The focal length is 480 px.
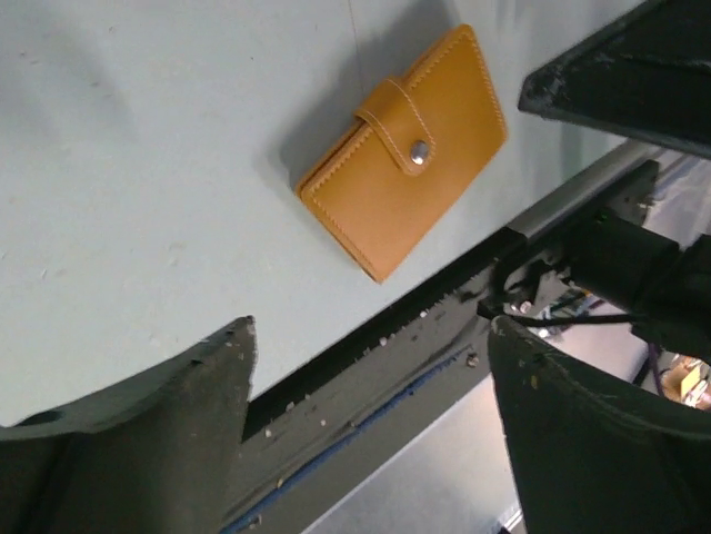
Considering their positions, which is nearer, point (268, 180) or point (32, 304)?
point (32, 304)

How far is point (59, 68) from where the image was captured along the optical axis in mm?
140

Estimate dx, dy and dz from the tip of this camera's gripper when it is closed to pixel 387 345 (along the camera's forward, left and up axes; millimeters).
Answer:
(147, -15, -29)

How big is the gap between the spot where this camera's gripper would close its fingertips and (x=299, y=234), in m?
0.083

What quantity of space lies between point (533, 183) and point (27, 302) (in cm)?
28.2

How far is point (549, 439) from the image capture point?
93mm

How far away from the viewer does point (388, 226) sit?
226 mm

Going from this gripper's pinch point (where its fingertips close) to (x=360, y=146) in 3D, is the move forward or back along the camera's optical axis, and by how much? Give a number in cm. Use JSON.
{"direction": "forward", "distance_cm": 4.6}

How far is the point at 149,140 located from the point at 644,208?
416 mm

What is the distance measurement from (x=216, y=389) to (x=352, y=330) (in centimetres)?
16.7

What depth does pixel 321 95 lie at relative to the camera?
19.3 centimetres

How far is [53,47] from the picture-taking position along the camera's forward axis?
0.137m

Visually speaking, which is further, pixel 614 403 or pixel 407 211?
pixel 407 211

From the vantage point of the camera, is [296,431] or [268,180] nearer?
[268,180]

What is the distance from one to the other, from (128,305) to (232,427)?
87 millimetres

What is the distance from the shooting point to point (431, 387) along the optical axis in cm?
34.8

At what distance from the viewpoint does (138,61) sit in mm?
151

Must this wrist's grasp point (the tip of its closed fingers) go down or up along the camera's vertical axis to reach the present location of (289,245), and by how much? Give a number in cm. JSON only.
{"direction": "up", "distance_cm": 2.9}

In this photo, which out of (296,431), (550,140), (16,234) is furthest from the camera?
(550,140)

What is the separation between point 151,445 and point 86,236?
4.33 inches

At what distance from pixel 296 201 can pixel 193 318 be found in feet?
0.217

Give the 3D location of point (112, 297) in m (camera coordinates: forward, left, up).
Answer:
(0.181, 0.090, -0.011)

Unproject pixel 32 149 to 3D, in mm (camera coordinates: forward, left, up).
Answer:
(146, 96, 35)

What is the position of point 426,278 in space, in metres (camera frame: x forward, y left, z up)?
(0.297, -0.044, -0.007)

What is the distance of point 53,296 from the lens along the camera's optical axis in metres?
0.169

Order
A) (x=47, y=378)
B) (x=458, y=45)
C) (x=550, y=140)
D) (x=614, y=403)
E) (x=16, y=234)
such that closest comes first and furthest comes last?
(x=614, y=403)
(x=16, y=234)
(x=47, y=378)
(x=458, y=45)
(x=550, y=140)

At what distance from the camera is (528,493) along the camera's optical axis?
10.6cm
